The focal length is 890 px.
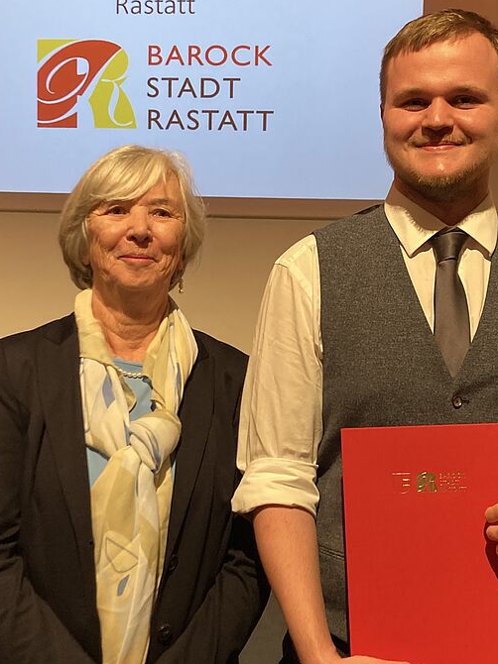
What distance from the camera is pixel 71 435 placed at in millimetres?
1095

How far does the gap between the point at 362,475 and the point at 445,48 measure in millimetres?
478

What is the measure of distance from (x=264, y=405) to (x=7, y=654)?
1.41ft

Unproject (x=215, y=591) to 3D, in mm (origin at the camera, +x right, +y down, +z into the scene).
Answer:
(-42, 328, 1126)

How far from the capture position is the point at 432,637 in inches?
38.0

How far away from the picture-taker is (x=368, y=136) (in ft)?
12.7

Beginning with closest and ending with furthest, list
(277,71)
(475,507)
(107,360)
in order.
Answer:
1. (475,507)
2. (107,360)
3. (277,71)

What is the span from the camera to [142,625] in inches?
42.9

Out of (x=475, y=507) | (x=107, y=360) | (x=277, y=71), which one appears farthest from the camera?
(x=277, y=71)

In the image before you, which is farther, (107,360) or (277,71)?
(277,71)

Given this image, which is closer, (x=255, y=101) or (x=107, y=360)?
(x=107, y=360)

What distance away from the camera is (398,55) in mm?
1015

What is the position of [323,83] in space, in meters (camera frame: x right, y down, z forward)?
(0.33, -1.07, 3.88)

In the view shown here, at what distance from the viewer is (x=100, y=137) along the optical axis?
13.4 feet

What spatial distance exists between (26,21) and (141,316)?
3.35m

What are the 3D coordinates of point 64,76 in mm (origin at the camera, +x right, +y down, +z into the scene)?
(-824, -1147, 4082)

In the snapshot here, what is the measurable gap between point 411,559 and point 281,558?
0.14 meters

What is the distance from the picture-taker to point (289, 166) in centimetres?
396

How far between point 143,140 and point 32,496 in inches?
124

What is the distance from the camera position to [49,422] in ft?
3.60

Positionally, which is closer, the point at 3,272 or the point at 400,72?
the point at 400,72

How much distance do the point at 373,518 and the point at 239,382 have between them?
300mm

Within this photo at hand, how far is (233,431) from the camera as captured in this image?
1151 mm
